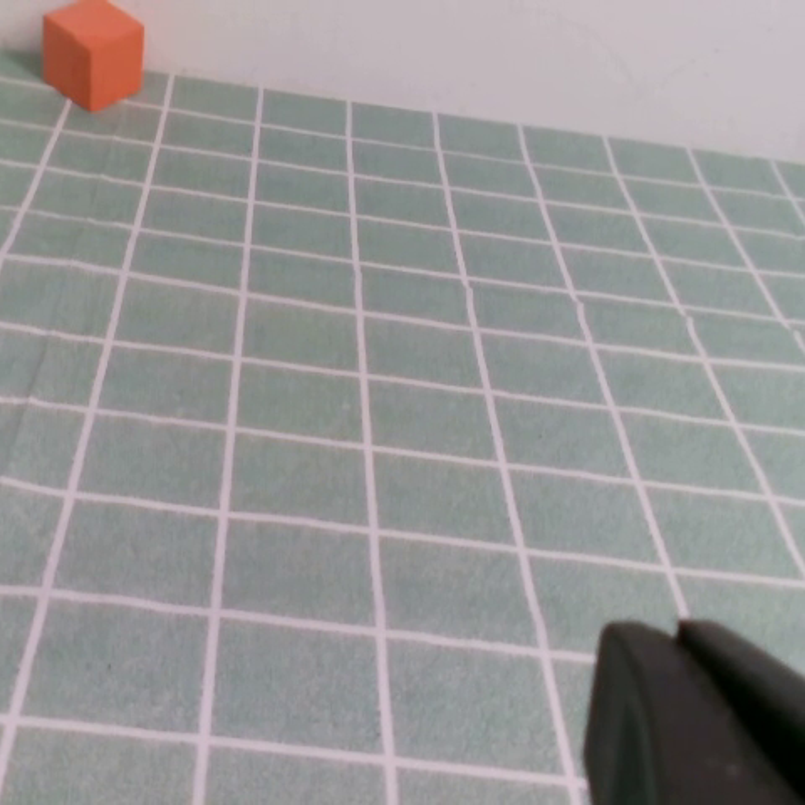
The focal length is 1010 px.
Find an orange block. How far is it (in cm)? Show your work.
Location: (94, 42)
Edges: (44, 55), (141, 55)
Size in the image = 141 - 44 = 97 px
True size ≈ 4.9 cm
Depth = focal length * true size / size in the image = 1010 * 4.9 / 97 = 51.0 cm
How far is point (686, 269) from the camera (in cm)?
49.1
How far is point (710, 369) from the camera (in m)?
0.431
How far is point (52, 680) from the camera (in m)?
0.267
